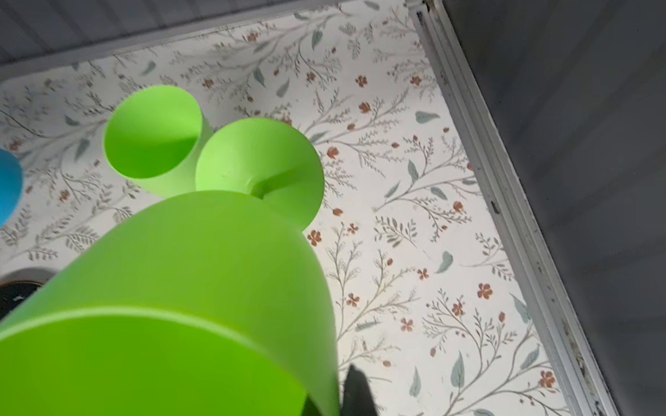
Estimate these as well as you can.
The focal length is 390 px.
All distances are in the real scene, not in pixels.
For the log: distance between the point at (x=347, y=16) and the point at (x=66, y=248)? 18 inches
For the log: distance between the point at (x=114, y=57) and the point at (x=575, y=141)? 24 inches
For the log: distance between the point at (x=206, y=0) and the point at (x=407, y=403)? 22 inches
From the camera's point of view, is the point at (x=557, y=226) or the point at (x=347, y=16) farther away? the point at (x=347, y=16)
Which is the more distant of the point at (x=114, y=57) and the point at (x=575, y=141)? the point at (x=114, y=57)
